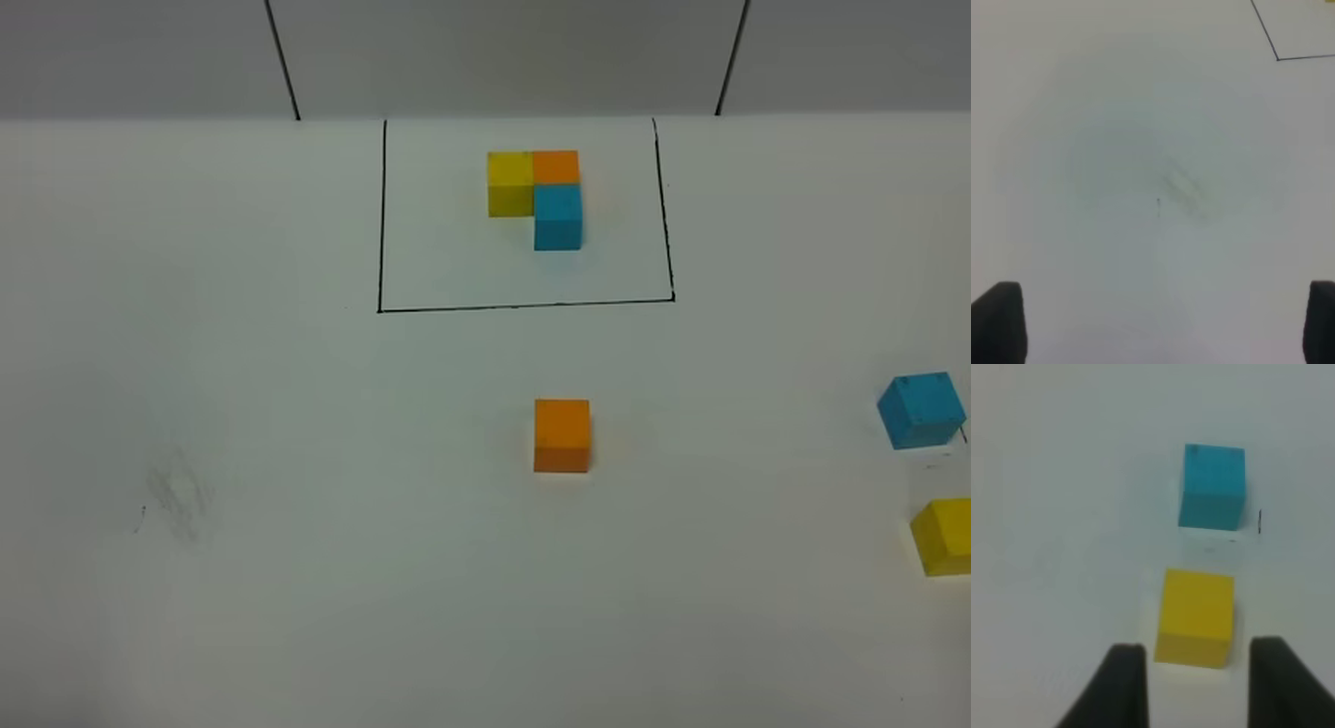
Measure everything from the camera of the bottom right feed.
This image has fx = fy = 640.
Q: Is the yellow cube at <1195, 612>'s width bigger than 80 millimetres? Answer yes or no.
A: No.
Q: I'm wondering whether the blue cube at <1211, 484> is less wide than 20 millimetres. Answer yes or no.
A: No.
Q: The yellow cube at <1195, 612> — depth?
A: I'd say 357 millimetres.
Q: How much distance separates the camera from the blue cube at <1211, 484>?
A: Maybe 411 millimetres.
